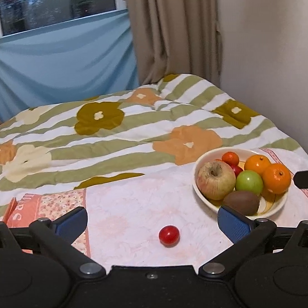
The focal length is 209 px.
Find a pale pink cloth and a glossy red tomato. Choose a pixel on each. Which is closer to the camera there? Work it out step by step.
Pale pink cloth: at (128, 204), depth: about 40.3 cm
Glossy red tomato: at (169, 235), depth: about 31.9 cm
Depths: 31.9 < 40.3
Closer: glossy red tomato
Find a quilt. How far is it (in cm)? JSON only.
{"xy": [100, 140], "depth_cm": 89.8}
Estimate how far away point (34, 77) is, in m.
1.261
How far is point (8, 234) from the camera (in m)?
0.074
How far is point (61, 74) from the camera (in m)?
1.331
